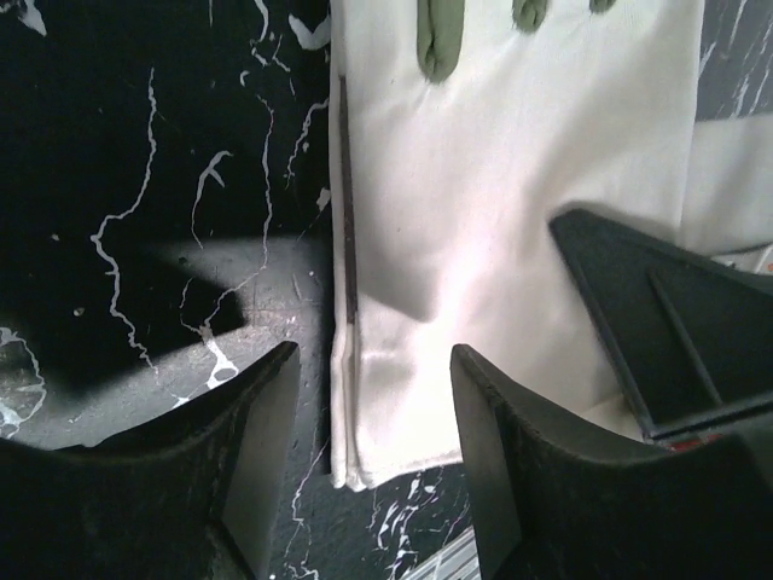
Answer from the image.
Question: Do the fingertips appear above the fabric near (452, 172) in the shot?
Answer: No

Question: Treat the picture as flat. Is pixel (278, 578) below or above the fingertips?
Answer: Below

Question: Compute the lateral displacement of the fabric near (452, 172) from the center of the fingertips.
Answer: Right: 2.5cm

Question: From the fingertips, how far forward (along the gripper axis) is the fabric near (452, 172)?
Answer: 5.1cm

